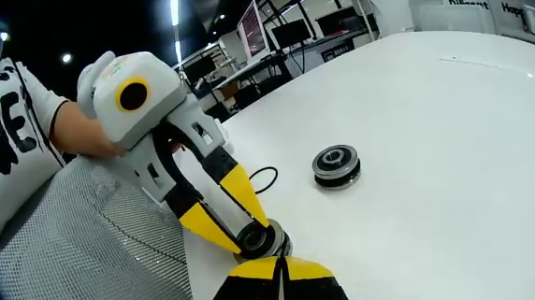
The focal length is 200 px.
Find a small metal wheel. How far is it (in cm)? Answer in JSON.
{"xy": [336, 165], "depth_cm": 15.7}
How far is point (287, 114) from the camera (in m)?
0.371
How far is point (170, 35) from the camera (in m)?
3.083
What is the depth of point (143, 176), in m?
0.127
